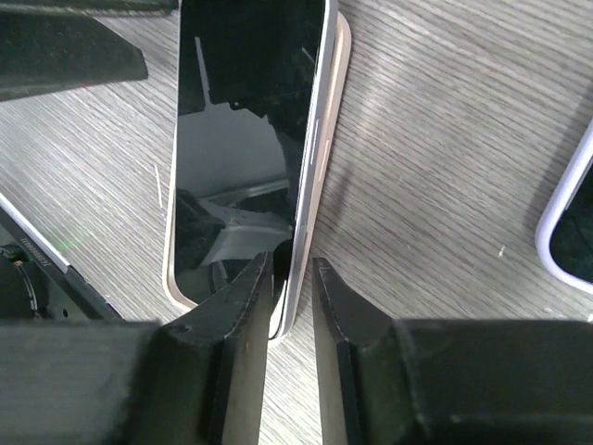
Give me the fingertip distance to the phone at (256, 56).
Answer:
83 mm
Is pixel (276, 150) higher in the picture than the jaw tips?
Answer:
yes
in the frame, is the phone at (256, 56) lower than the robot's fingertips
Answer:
no
